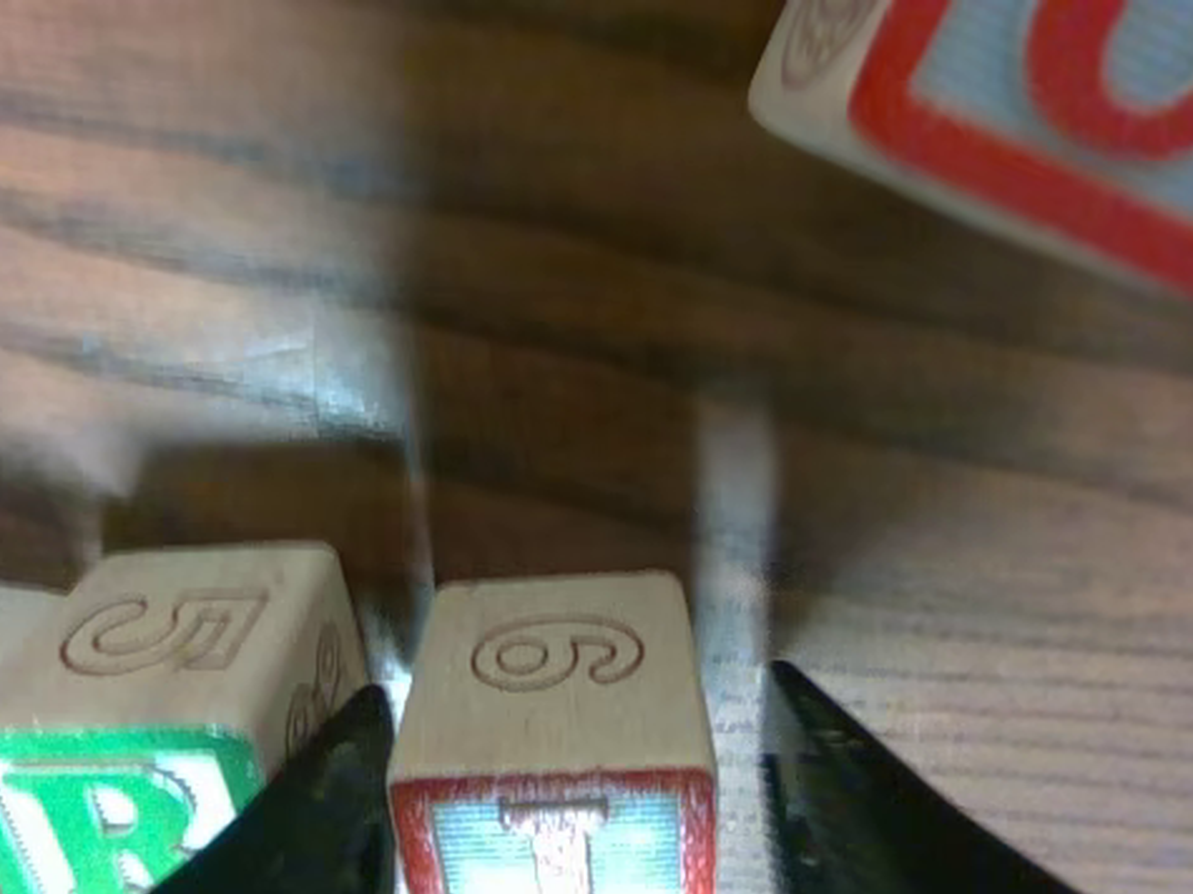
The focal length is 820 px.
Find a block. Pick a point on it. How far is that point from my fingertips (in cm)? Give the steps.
Where the fingertips would meet: at (555, 747), depth ≈ 9.5 cm
Block: at (551, 774), depth ≈ 7.2 cm
Forward = object depth - fingertip depth = 7.2 - 9.5 = -2.3 cm
Right of the fingertips ≈ 0.0 cm
Down from the fingertips ≈ -0.6 cm
Total distance = √(forward² + right² + down²) = √((-2.3)² + 0.0² + (-0.6)²) = 2.4 cm
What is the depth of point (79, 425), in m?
0.09
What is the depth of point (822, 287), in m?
0.08
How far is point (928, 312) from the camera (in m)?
0.08
